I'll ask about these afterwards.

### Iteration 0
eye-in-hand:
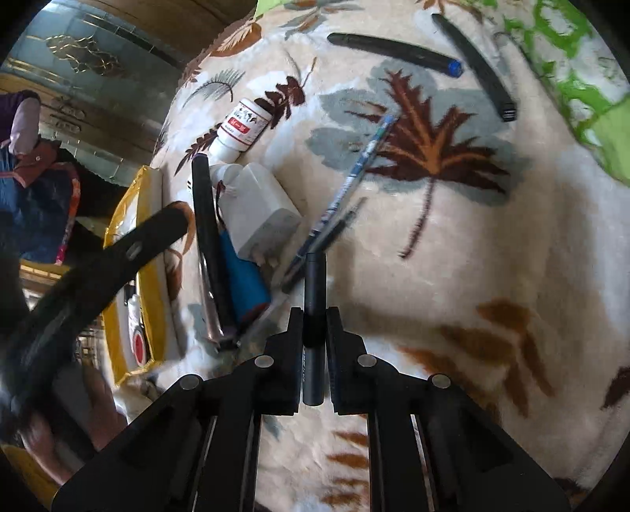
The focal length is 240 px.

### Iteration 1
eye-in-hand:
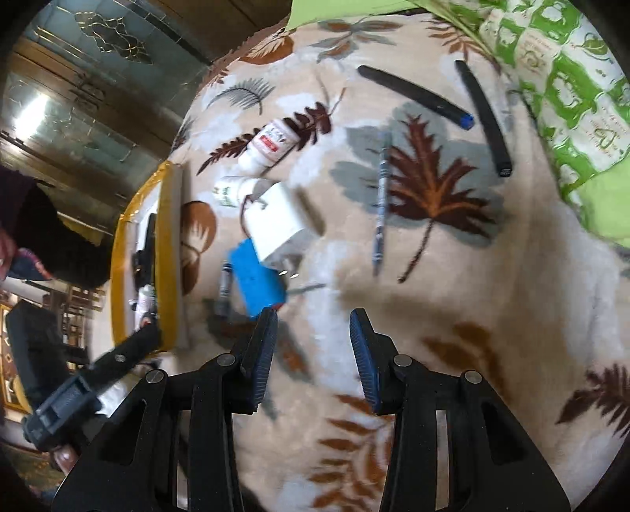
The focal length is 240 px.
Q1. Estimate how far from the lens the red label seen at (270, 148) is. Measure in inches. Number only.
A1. 8.4

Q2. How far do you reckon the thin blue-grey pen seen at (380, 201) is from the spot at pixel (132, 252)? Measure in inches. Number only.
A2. 17.4

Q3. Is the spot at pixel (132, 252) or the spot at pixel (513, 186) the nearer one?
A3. spot at pixel (513, 186)

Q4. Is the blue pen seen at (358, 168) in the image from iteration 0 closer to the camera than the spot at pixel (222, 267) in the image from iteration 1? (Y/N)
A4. Y

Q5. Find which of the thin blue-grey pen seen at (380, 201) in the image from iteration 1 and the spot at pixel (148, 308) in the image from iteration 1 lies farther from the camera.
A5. spot at pixel (148, 308) in the image from iteration 1

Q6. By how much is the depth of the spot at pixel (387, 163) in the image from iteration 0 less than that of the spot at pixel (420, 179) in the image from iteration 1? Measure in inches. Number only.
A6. 1.0

